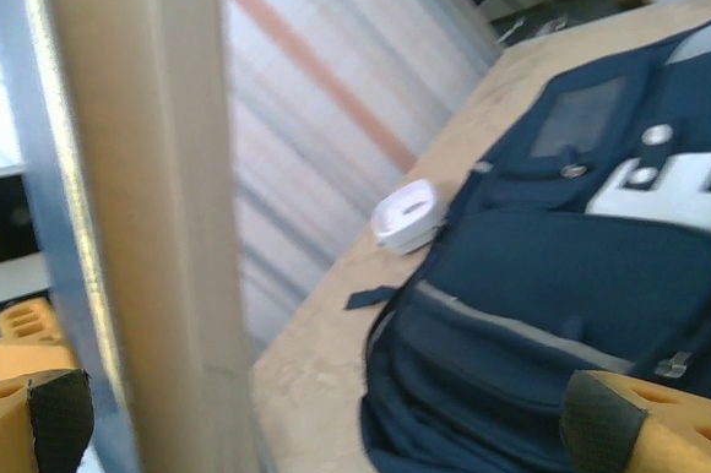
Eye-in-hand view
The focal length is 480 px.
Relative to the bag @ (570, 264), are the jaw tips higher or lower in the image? In the image, the jaw tips appear lower than the bag @ (570, 264).
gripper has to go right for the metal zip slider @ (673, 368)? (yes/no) yes
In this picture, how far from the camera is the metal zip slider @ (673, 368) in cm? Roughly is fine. Maybe 24 centimeters.
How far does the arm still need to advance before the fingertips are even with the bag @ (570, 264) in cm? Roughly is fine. The bag is 22 centimeters ahead.
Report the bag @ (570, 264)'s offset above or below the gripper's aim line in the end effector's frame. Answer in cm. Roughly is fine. The gripper's vertical error to the bag @ (570, 264), expressed in its own frame, is 11 centimeters down.
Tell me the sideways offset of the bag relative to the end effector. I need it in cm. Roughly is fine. Roughly 17 centimeters to the right for the bag.
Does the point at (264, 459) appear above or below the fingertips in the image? In the image, the point at (264, 459) is below the fingertips.
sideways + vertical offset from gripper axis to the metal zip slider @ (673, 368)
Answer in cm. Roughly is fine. Go 18 centimeters to the right and 11 centimeters down.
